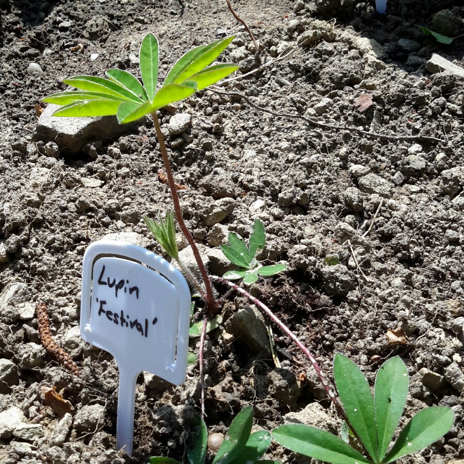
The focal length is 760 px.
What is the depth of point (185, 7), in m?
0.670
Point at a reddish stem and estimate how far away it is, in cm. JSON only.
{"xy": [180, 219], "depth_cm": 40.3}
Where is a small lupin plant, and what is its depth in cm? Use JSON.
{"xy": [149, 101], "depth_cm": 38.8}
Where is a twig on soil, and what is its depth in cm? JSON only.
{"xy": [328, 126], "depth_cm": 53.0}
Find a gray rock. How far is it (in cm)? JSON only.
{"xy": [77, 130], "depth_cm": 53.5}
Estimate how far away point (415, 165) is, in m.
0.505
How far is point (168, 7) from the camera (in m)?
0.670
